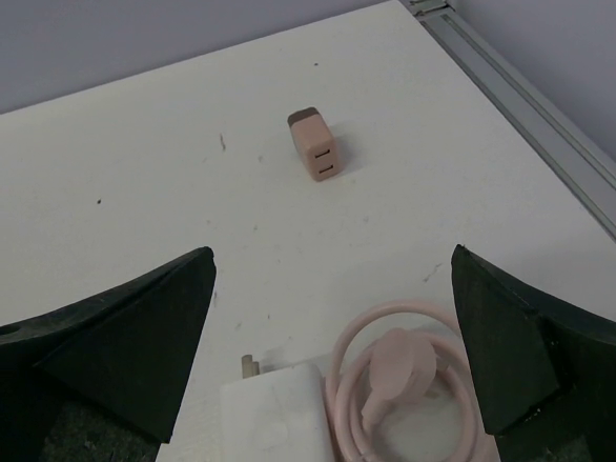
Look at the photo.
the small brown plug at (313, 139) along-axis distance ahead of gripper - 161 millimeters
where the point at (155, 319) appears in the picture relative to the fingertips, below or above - below
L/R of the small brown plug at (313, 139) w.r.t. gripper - left
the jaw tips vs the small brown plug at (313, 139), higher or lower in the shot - lower
